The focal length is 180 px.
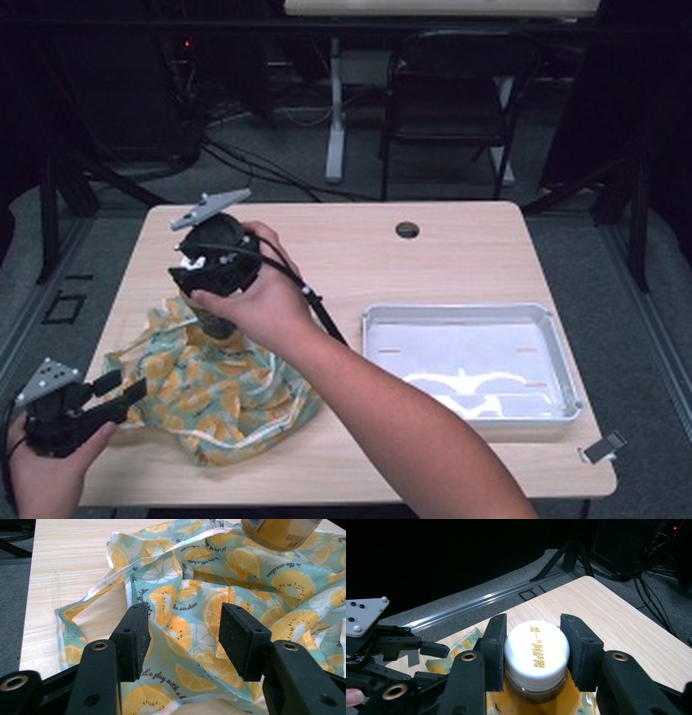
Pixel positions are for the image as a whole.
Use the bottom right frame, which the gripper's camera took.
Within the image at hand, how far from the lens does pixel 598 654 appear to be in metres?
0.074

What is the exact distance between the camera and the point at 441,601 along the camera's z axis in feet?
4.258

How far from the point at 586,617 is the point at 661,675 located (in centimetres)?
18.9

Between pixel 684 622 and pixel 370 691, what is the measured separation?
1.656m

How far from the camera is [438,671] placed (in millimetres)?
315

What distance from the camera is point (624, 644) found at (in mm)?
399

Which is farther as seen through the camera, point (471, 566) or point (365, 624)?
point (471, 566)

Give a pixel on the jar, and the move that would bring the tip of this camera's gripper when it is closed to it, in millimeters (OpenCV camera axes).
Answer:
[535,660], offset (-1, 13, -34)

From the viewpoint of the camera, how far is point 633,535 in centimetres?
122.6

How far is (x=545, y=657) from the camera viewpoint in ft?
0.261

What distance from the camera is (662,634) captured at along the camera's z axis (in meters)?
0.416

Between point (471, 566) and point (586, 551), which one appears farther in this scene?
point (586, 551)

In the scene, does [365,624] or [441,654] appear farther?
[441,654]

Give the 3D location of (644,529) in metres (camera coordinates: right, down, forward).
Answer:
(0.833, -0.571, 1.159)

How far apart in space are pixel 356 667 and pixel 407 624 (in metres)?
1.139

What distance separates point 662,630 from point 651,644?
2.35 inches

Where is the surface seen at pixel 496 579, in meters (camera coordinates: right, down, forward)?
(-0.181, -0.302, 1.453)

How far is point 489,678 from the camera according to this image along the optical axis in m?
0.076
